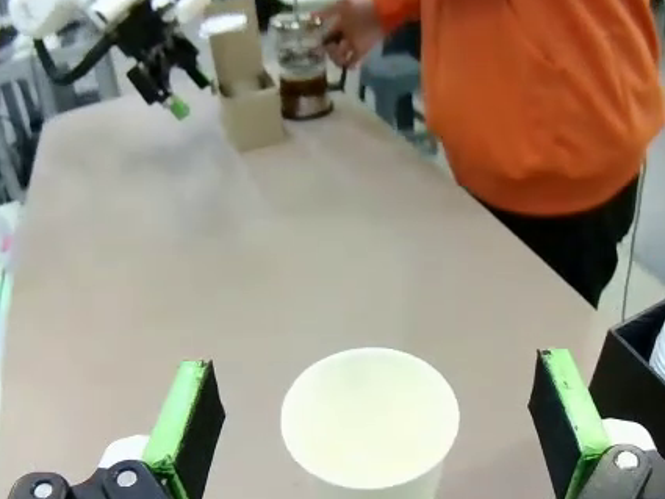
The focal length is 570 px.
How far into the scene is the spot at pixel 155,149, counting from the camera?
36 in

What is the distance between the camera and the dark drink at 299,88?
37 in

The spot at pixel 467,313 and the spot at pixel 38,85: which one is nearer to the camera?
The spot at pixel 467,313

camera to the spot at pixel 518,285 distance pls
23 in

I wonder if the spot at pixel 290,93 is further away from the camera than the spot at pixel 632,52.
Yes

In this picture, how far from the camera is the spot at pixel 269,294?
24 in

